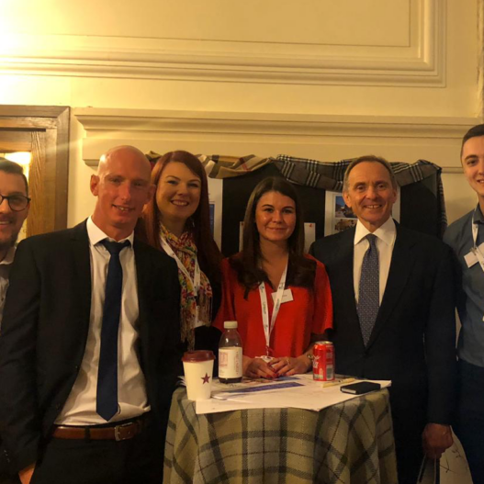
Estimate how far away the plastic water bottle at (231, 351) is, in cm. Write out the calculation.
Opposite edges: (230, 320), (230, 383)
Real size parallel to the image plane ~ 22.1 cm
Size in the image = 383 - 320 = 63 px
Focal length ~ 510 px
Depth = focal length * real size / size in the image = 510 * 22.1 / 63 = 178.9 cm
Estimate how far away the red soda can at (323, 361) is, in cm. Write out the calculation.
Opposite edges: (323, 340), (323, 381)
Real size parallel to the image plane ~ 14.9 cm
Size in the image = 381 - 340 = 41 px
Depth = focal length * real size / size in the image = 510 * 14.9 / 41 = 185.3 cm
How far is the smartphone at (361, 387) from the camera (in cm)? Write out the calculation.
Opposite edges: (340, 390), (381, 385)
Real size parallel to the image plane ~ 13.9 cm
Size in the image = sqrt((381 - 340)**2 + (390 - 385)**2) = 41 px
Depth = focal length * real size / size in the image = 510 * 13.9 / 41 = 172.9 cm
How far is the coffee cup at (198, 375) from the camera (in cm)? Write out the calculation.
Opposite edges: (197, 350), (197, 401)
Real size parallel to the image plane ~ 16.3 cm
Size in the image = 401 - 350 = 51 px
Depth = focal length * real size / size in the image = 510 * 16.3 / 51 = 163.0 cm
